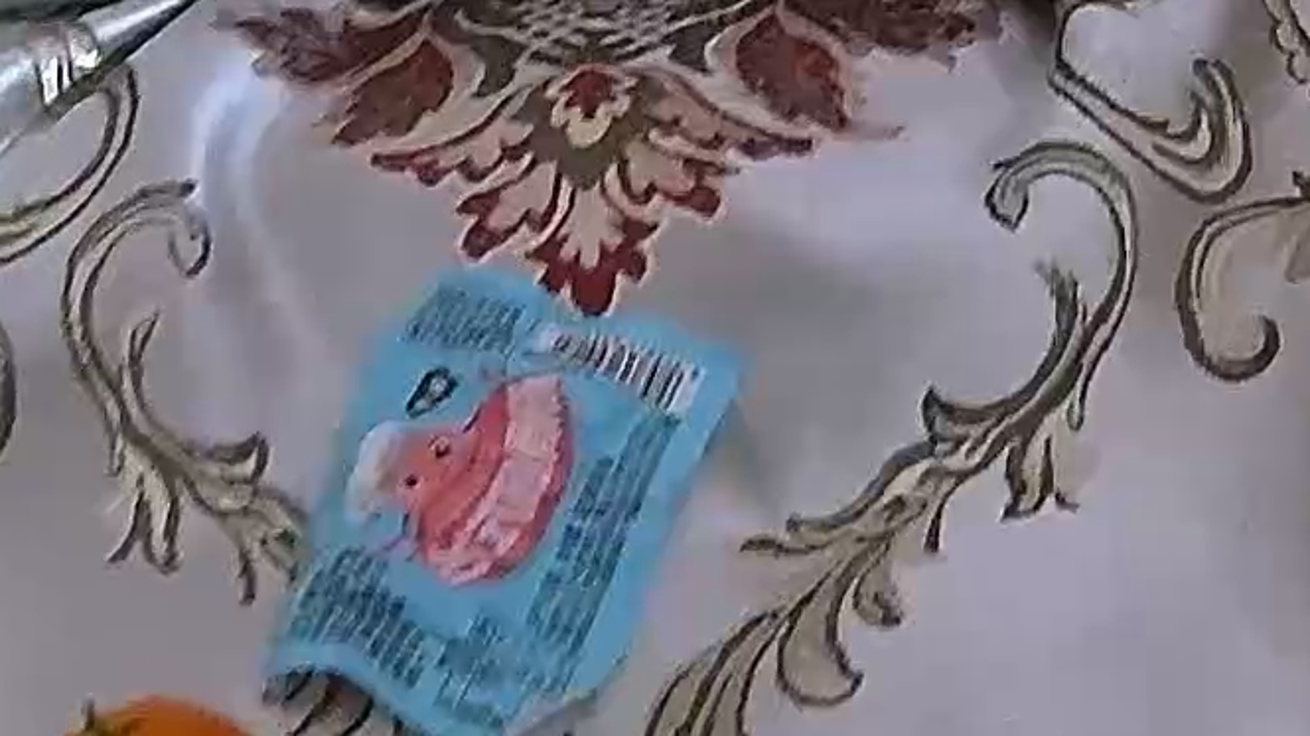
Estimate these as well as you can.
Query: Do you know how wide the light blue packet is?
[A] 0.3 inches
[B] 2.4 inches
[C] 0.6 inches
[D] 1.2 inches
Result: B
